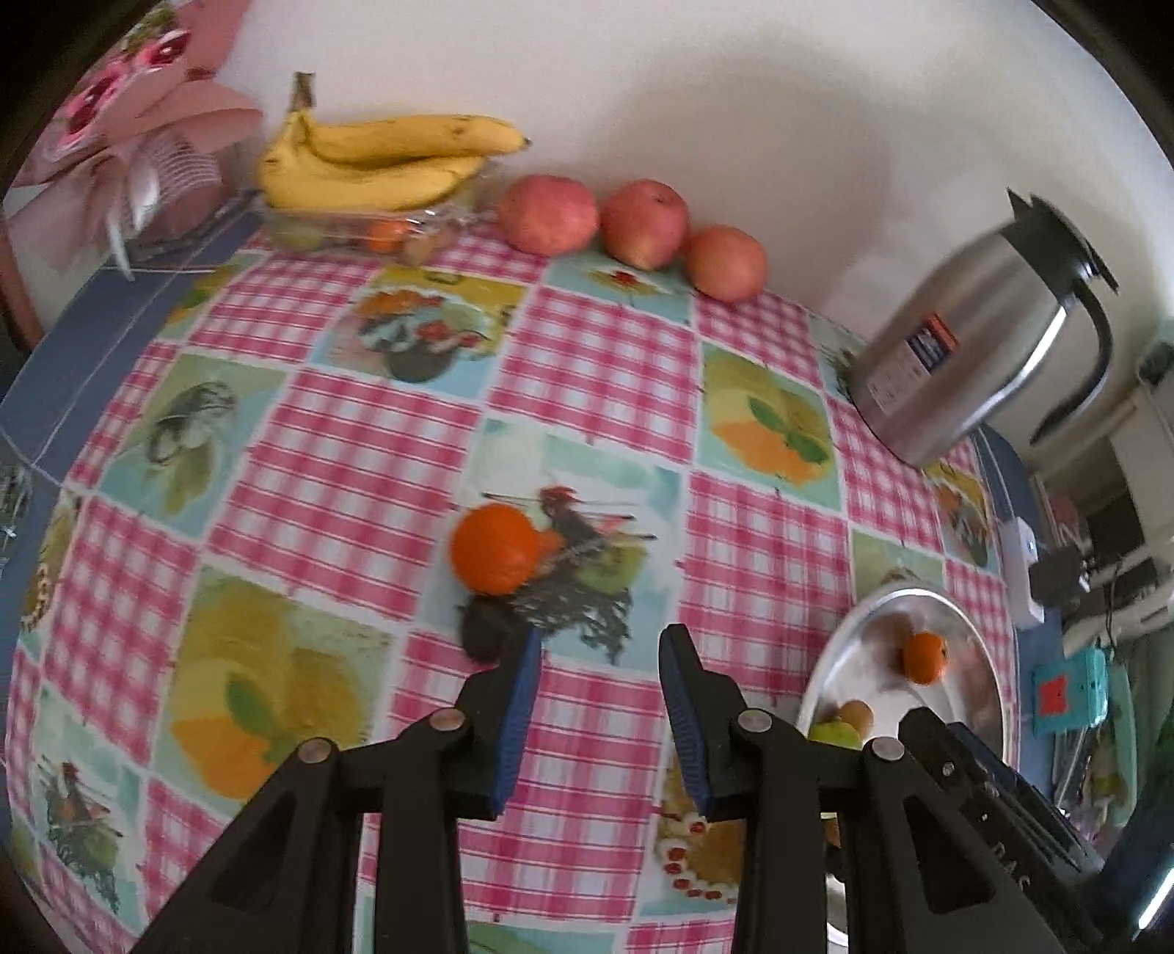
the loose tangerine located at column 494, row 549 span across: 3.9 centimetres
proximity winner the table located at column 353, row 470 vs the loose tangerine located at column 494, row 549: the loose tangerine
depth at the small dark fruit located at column 486, row 630: 17.4 centimetres
3D dist the table located at column 353, row 470 to the small dark fruit located at column 486, row 630: 11.0 centimetres
